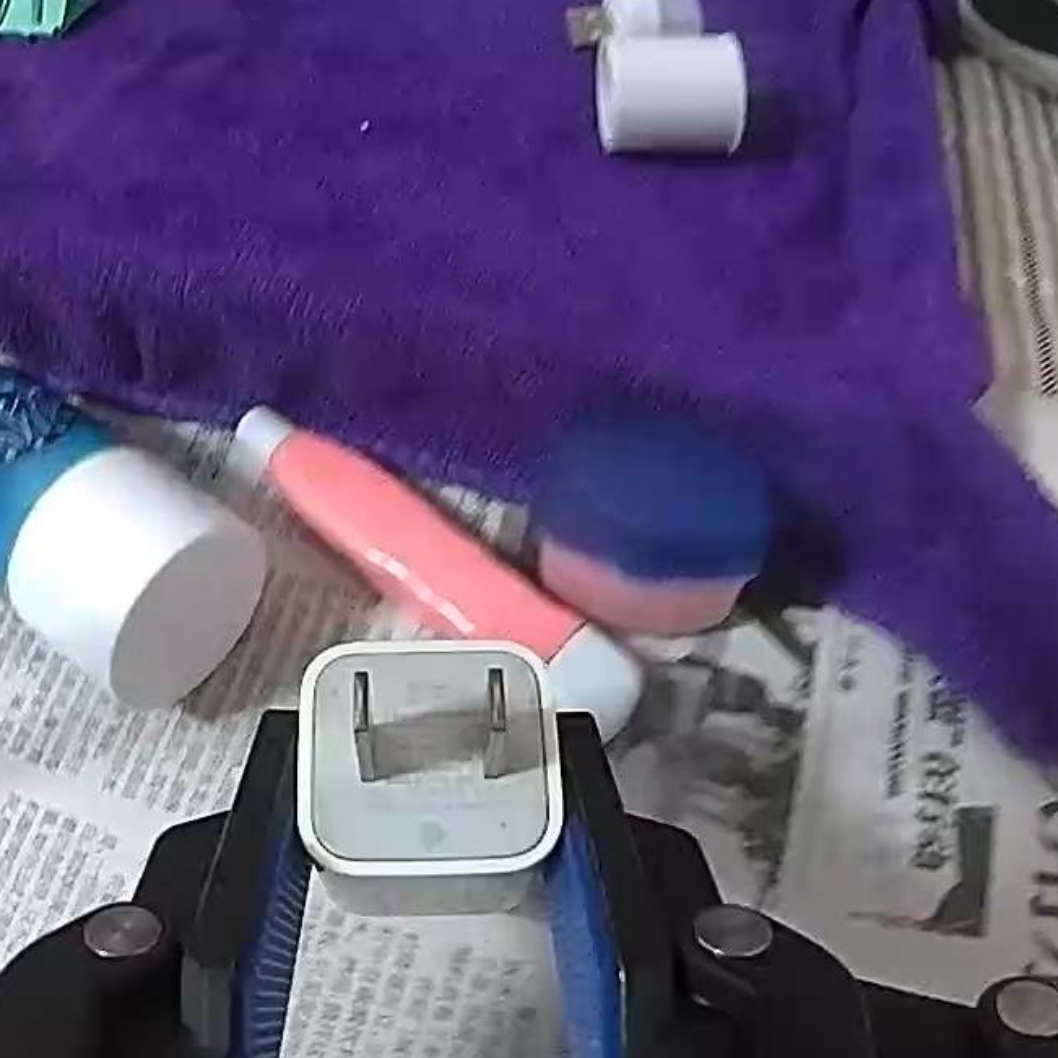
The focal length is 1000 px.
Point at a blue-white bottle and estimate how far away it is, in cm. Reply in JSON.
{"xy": [67, 520], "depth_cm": 14.6}
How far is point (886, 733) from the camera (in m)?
0.152
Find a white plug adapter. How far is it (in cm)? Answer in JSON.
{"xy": [428, 766], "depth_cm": 9.7}
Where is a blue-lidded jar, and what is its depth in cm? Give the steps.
Position in the image: (657, 520)
Edges: (527, 528), (774, 528)
Apparent span = 774 - 527 = 247 px
Actual span ≈ 3.8 cm
Depth = focal length * actual span / apparent span = 1000 * 3.8 / 247 = 15.4 cm
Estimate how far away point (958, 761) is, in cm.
14.7
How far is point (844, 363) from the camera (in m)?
0.159
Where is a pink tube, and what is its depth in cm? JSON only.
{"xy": [407, 537], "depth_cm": 16.8}
